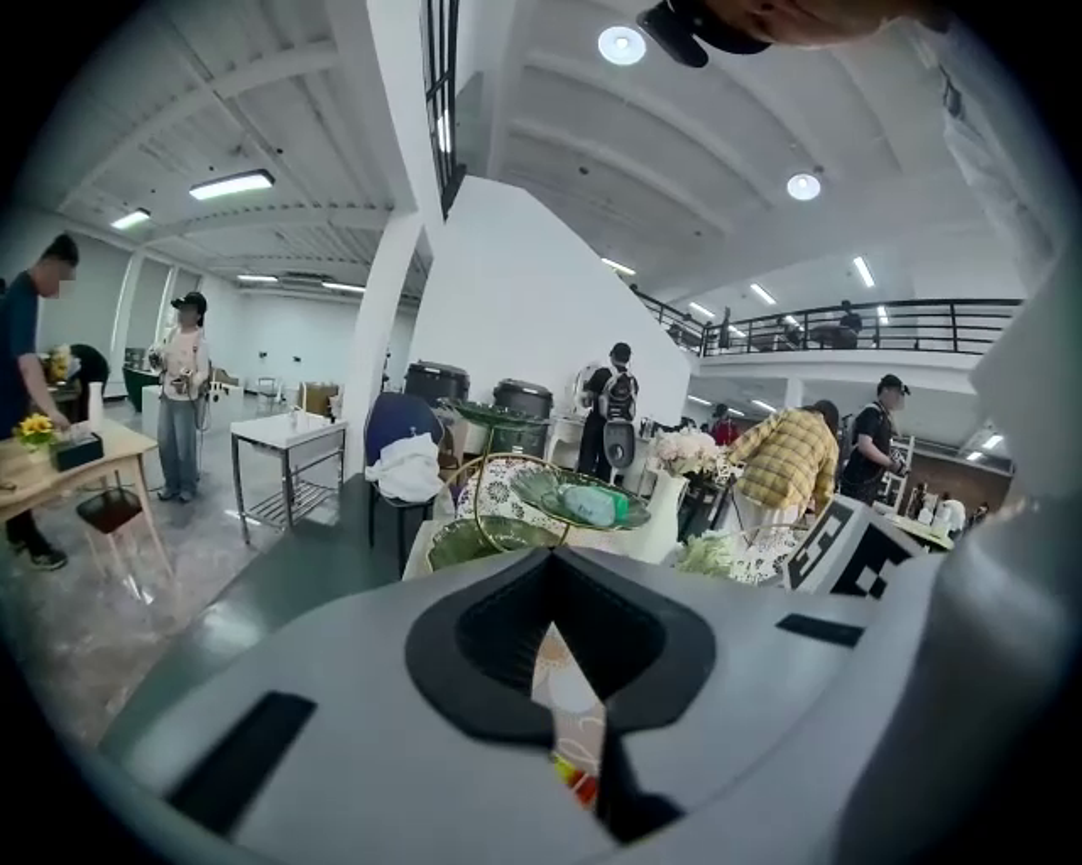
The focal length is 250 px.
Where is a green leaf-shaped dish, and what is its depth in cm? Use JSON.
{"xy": [538, 485], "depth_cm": 38.1}
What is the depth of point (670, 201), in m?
3.812
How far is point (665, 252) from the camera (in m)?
5.042
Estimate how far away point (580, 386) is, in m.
3.171
